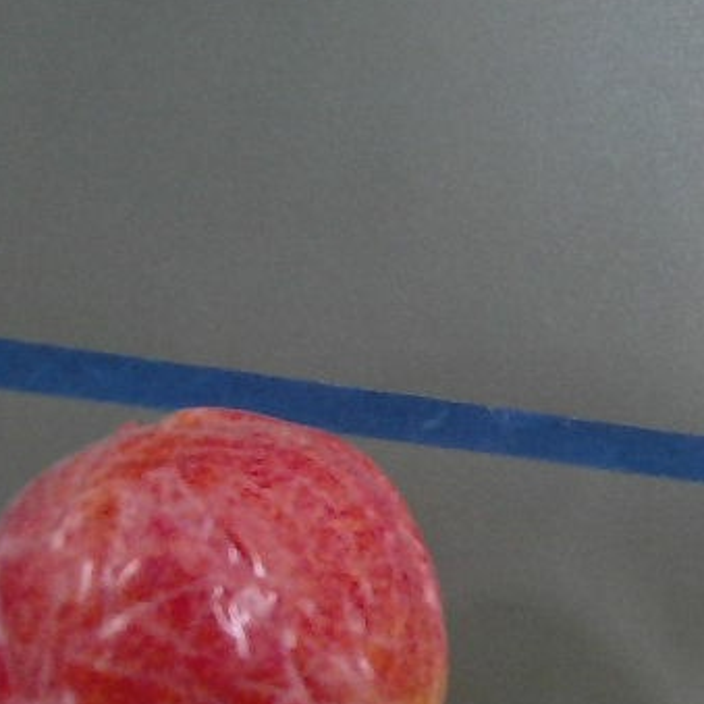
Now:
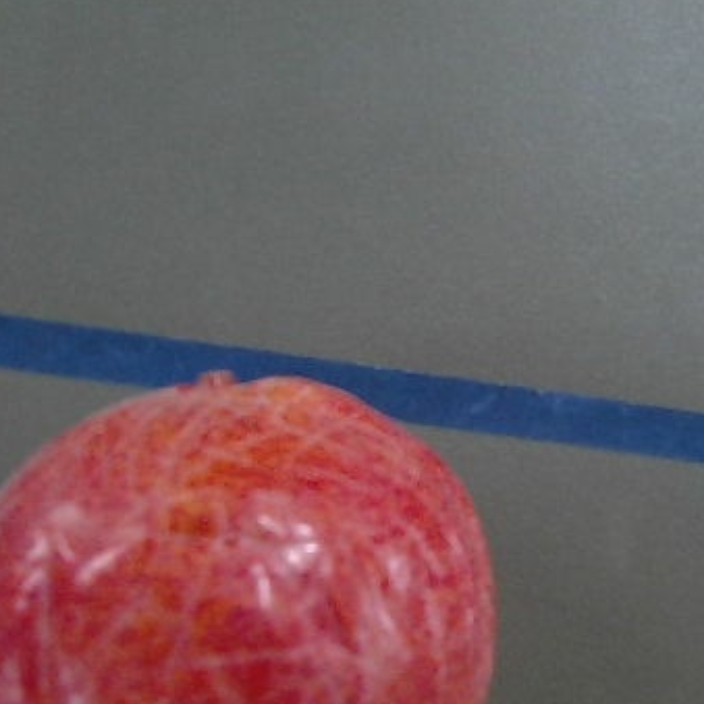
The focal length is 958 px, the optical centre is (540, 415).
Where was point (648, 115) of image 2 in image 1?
[592, 152]
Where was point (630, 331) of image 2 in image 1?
[573, 352]
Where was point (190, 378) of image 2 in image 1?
[164, 396]
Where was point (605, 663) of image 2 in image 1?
[549, 658]
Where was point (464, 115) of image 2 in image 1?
[420, 151]
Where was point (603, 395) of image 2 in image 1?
[548, 411]
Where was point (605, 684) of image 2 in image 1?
[549, 678]
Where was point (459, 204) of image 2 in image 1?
[416, 234]
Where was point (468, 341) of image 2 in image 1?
[423, 361]
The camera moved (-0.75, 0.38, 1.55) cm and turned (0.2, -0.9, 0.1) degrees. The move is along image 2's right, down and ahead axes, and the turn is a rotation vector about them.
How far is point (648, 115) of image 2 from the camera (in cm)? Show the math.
Match in image 1: (592, 152)
Lens distortion: small
With the camera's turn undone = (592, 152) rotated by (-0.2, 0.9, -0.1) degrees = (607, 155)
Shift in x = 607 - 648 = -41 px
Pixels from centre = 607 - 540 = 67 px
Depth = (focal length * move right - pixels from centre * move ahead) / shift = (958 * (-0.75) - 67 * 1.55) / (-41) = (-718.5 - 103.85) / (-41) = -822.35 / (-41) = 20.1 cm
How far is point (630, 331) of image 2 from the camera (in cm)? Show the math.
Match in image 1: (573, 352)
Lens distortion: small
With the camera's turn undone = (573, 352) rotated by (-0.2, 0.9, -0.1) degrees = (588, 355)
Shift in x = 588 - 630 = -42 px
Pixels from centre = 588 - 540 = 48 px
Depth = (focal length * move right - pixels from centre * move ahead) / shift = (958 * (-0.75) - 48 * 1.55) / (-42) = (-718.5 - 74.4) / (-42) = -792.9 / (-42) = 18.9 cm
